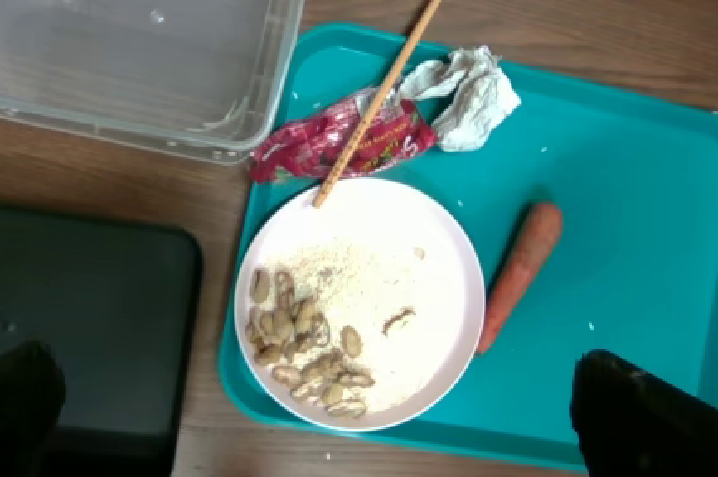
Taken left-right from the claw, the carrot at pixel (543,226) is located one hundred seventy millimetres to the right.
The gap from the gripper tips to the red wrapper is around two hundred ninety-six millimetres.
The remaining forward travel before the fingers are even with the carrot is two hundred eighty millimetres.
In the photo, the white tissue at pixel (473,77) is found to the right of the gripper.
